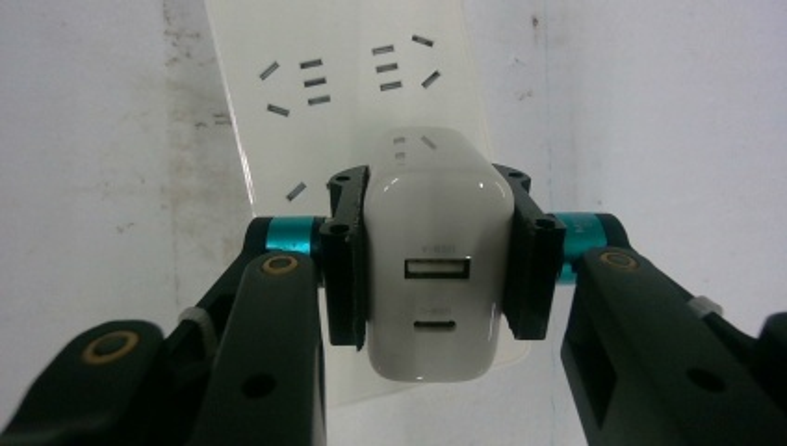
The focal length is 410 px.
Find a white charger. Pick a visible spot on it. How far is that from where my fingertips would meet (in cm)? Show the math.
Where the fingertips would meet: at (424, 246), depth ≈ 11.2 cm
White charger: at (438, 201), depth ≈ 8.1 cm
Forward = object depth - fingertip depth = 8.1 - 11.2 = -3.1 cm
Right of the fingertips ≈ 0.0 cm
Down from the fingertips ≈ -1.1 cm
Distance = √(forward² + right² + down²) = √((-3.1)² + 0.0² + (-1.1)²) = 3.3 cm
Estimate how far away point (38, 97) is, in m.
0.159
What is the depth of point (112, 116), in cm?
16.1
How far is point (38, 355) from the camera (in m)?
0.161
